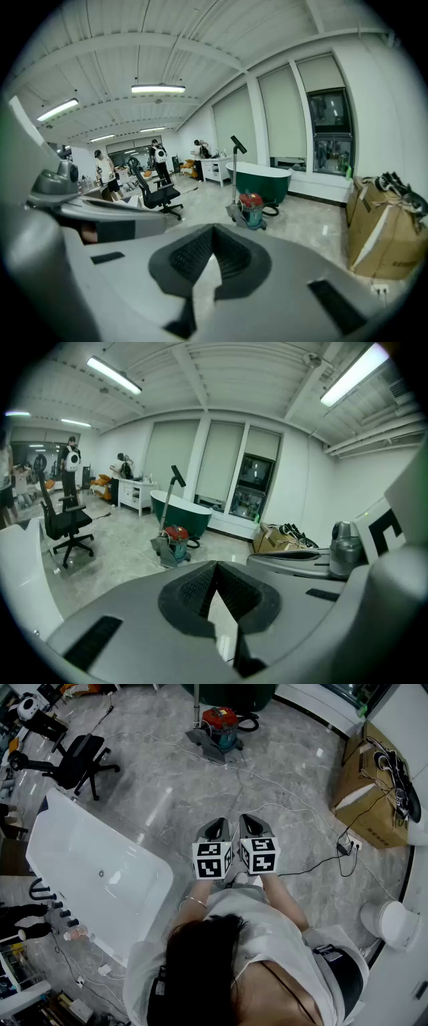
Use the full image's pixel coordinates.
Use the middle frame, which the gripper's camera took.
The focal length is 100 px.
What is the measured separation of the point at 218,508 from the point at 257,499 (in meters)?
0.976

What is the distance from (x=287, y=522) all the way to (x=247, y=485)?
3.872 feet

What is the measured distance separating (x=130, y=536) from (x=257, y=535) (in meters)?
2.239

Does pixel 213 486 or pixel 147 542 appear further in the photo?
pixel 213 486

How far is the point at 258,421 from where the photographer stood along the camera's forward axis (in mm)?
1593

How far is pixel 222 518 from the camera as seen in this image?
216.2 centimetres

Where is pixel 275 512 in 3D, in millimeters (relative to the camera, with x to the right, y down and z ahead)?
(1241, 9, 1903)

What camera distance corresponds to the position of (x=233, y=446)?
6.505ft

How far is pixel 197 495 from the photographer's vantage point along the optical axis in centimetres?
265.5

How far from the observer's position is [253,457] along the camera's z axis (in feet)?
6.508

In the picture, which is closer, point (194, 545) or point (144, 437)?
point (194, 545)

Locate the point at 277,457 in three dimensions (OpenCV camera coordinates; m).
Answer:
(1.353, -1.186, 1.837)

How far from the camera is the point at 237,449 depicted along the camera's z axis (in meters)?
1.987

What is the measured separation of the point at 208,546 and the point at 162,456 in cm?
253.7

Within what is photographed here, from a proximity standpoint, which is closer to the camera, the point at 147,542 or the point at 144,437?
the point at 147,542

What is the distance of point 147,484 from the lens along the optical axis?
2.020 m

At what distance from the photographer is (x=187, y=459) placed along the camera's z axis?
7.287 ft

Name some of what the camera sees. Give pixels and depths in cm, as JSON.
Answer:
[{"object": "wand", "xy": [164, 510], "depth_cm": 91.2}, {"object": "vacuum cleaner", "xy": [176, 540], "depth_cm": 104.3}]
